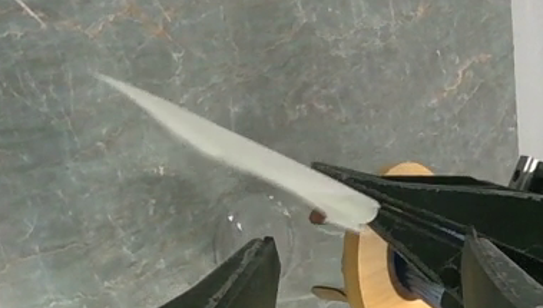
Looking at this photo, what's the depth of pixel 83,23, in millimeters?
405 millimeters
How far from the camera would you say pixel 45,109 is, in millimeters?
385 millimeters
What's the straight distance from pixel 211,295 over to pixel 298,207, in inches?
17.0 inches
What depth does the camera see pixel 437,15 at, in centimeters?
72.7 centimeters
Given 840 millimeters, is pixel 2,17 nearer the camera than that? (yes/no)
yes
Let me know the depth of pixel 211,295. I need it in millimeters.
104 millimeters
